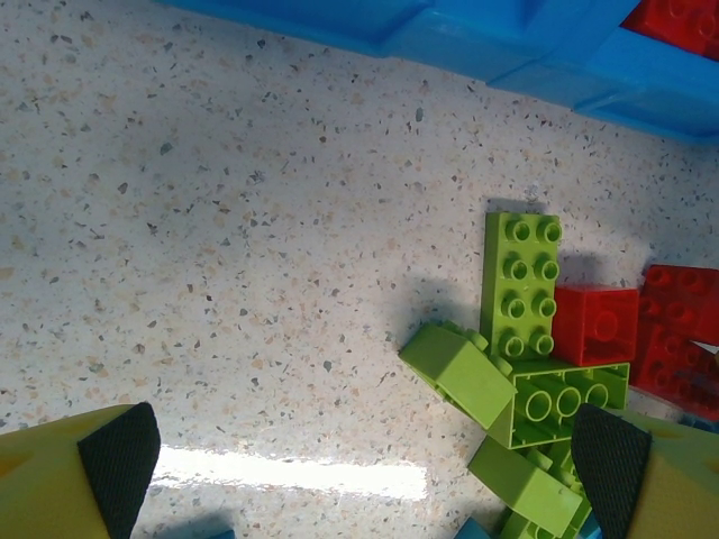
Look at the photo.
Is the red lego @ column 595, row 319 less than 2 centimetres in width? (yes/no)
No.
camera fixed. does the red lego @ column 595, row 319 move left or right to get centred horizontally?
left
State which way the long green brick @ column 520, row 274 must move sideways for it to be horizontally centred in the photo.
left
